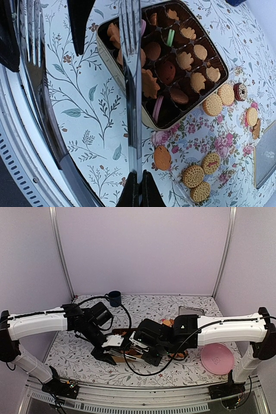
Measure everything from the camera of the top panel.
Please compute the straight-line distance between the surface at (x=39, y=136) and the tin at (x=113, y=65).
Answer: 17 centimetres.
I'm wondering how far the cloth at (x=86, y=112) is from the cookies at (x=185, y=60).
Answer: 18 centimetres.
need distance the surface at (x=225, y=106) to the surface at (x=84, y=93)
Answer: 29 centimetres.
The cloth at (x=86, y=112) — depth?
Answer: 23 centimetres.
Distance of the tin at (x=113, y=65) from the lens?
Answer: 20 centimetres.
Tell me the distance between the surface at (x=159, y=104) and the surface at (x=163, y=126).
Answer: 3 centimetres.
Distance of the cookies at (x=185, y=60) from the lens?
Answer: 23 centimetres.
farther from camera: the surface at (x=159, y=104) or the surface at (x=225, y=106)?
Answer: The surface at (x=225, y=106).
